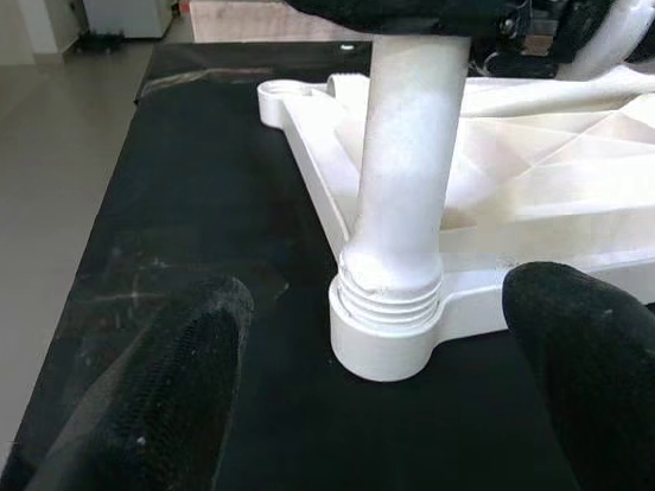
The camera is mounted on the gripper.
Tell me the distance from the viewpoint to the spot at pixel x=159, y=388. The camera is 6.6 cm from the spot at pixel x=159, y=388.
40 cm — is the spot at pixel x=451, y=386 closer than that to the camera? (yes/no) Yes
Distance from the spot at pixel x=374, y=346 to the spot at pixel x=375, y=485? It comes to 5.8 cm.
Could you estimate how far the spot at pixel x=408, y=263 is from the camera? Somewhere near 21.4 cm.
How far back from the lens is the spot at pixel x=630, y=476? Looks like 6.4 cm.
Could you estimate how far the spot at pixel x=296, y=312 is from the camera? Maybe 27.0 cm.
